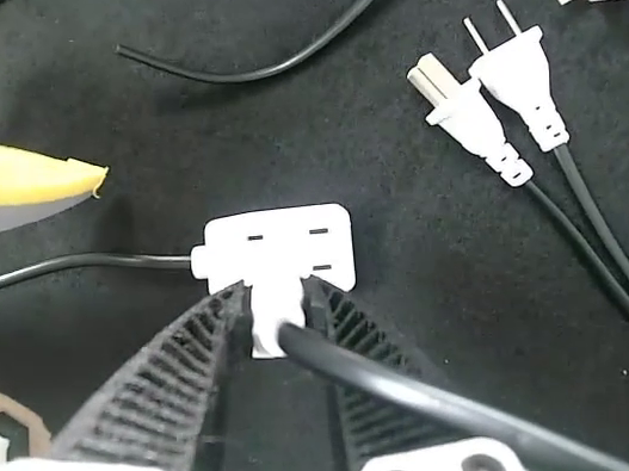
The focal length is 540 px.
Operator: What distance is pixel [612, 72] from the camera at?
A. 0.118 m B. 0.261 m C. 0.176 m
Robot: C
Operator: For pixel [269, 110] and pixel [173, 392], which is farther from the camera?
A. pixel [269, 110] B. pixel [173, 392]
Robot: A
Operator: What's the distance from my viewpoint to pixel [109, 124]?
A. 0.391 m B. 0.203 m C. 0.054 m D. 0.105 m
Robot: B
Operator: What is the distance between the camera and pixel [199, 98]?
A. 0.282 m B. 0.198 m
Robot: B
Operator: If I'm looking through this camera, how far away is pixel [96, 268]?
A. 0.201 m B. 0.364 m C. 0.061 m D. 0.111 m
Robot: A
